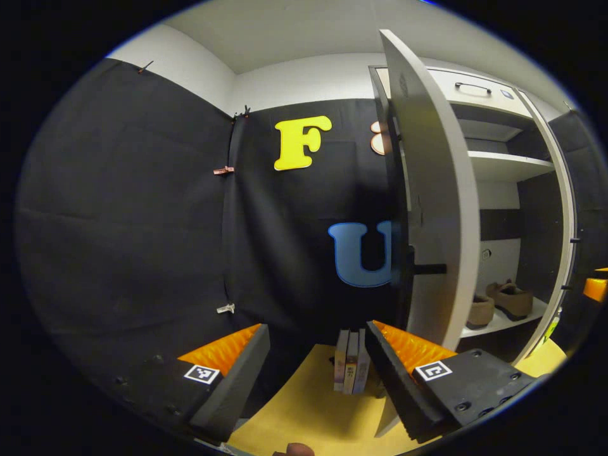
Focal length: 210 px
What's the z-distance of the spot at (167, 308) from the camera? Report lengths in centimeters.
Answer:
About 52.3 cm from the camera.
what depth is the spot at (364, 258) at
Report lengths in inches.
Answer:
34.3 in.
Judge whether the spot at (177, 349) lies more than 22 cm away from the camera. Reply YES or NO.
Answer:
YES
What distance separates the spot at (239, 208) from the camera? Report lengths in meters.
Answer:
Roughly 0.919 m from the viewpoint.
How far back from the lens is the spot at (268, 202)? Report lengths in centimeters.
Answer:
94.3 cm, roughly.
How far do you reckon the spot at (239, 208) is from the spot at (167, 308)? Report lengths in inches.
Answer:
The distance is about 23.5 in.
